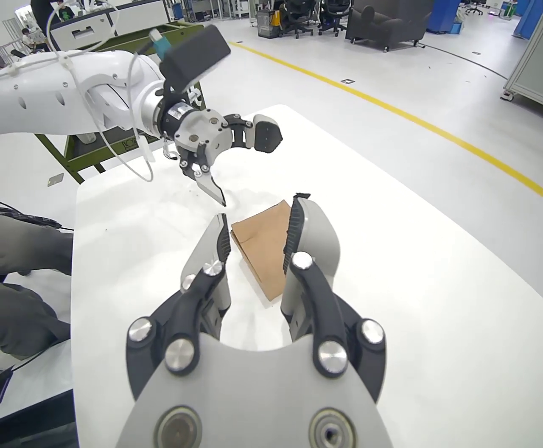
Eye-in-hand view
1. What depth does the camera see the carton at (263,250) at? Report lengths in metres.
It's roughly 0.256 m from the lens.
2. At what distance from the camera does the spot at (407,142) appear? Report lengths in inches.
Close to 57.2 in.
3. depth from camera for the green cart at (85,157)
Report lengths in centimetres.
Around 83.2 cm.
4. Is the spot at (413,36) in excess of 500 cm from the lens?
No
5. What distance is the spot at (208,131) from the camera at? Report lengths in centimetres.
It's about 26.9 cm away.
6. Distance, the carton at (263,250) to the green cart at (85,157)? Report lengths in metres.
Around 0.972 m, point to point.
